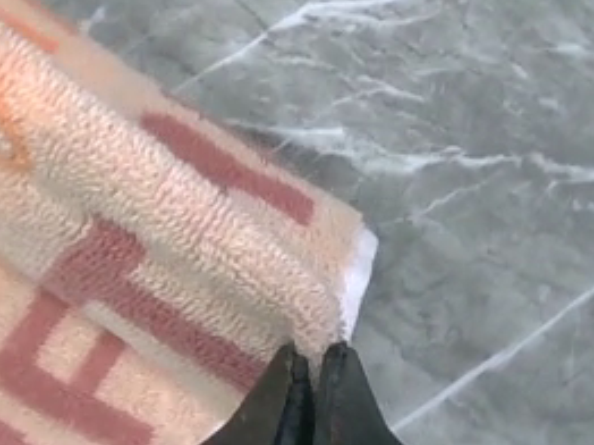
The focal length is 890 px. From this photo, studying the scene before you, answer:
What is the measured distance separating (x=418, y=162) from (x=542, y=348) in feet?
0.207

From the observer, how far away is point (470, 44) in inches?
9.54

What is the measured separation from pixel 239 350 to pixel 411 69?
0.335ft

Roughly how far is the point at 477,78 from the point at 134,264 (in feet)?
0.386

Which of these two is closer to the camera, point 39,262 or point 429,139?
point 39,262

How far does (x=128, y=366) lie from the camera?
208mm

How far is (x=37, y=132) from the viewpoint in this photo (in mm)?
156

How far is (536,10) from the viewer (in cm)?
24.7

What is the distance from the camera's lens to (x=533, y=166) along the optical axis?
245mm

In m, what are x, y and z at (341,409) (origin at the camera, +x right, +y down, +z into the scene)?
(0.006, 0.023, 0.110)

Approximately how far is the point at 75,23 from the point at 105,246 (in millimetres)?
75

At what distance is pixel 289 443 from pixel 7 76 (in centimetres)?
8.5

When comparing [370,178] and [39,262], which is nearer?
[39,262]

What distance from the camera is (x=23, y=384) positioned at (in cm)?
20.4

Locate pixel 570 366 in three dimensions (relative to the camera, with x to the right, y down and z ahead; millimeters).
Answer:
(77, 41, 246)

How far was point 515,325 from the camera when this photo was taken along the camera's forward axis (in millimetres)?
243

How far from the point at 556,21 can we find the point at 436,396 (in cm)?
10.9

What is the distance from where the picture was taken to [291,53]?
0.232 meters

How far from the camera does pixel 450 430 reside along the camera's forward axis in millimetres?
239

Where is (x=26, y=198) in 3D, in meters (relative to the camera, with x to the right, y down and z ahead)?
(-0.051, -0.004, 0.171)
